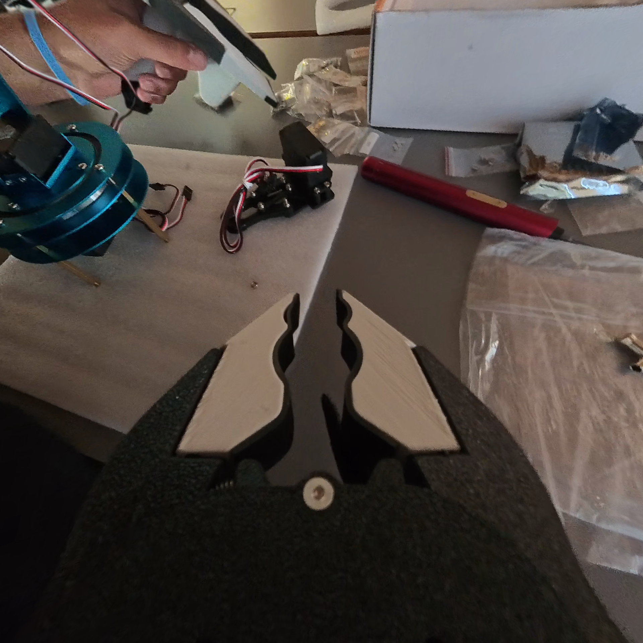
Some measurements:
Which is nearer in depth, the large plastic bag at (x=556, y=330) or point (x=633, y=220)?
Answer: The large plastic bag at (x=556, y=330)
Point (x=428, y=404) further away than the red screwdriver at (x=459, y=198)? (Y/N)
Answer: N
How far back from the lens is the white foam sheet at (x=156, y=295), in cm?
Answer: Around 22.7 centimeters
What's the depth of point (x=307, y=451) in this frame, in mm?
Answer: Around 166 millimeters
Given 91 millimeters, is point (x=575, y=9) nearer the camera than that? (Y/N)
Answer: N
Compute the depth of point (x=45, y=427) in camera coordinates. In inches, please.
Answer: Around 7.5 inches
